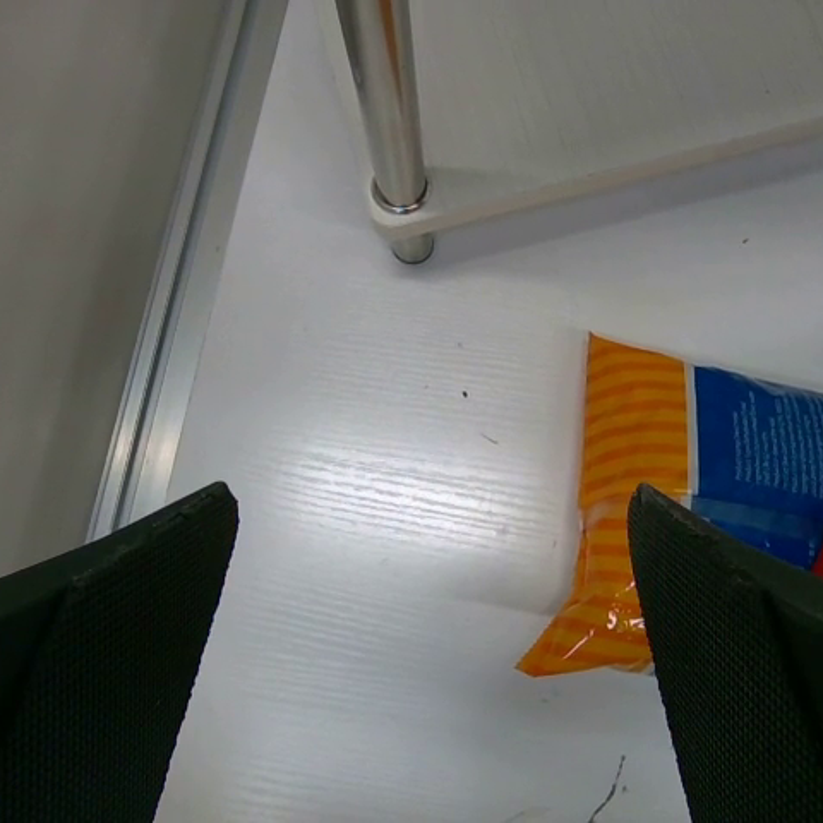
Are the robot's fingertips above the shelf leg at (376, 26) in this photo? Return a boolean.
false

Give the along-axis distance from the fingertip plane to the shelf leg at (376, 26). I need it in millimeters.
around 159 mm

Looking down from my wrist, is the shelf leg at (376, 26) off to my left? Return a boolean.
true

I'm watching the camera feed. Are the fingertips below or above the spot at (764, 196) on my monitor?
below

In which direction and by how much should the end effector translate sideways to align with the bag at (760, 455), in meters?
right: 0.150 m

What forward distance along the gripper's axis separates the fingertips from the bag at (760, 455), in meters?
around 0.108 m

